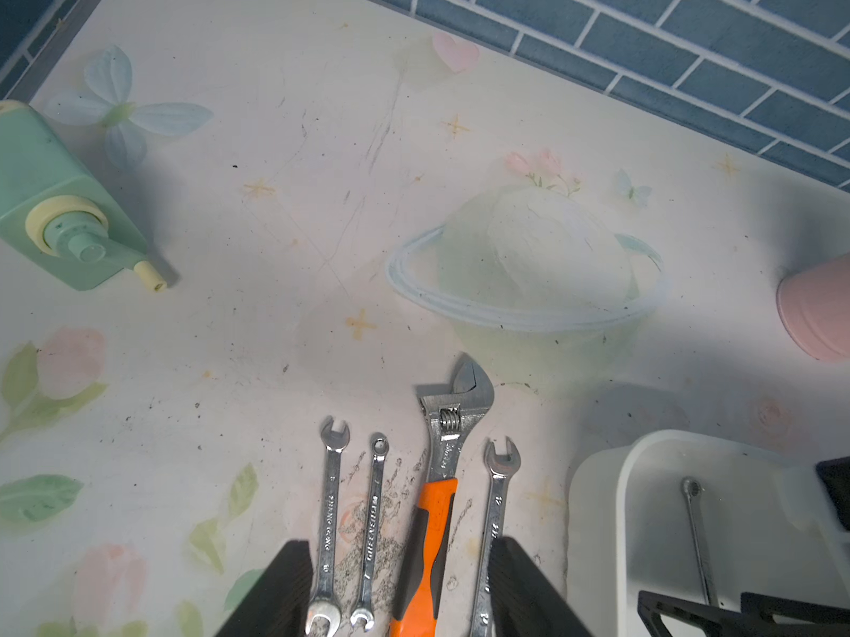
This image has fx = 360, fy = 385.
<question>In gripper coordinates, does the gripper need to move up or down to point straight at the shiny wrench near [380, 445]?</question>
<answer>Shift down.</answer>
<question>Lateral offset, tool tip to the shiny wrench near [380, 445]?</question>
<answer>It comes to 0.014 meters to the left.</answer>
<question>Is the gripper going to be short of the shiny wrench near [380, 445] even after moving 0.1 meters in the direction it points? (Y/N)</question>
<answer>Y</answer>
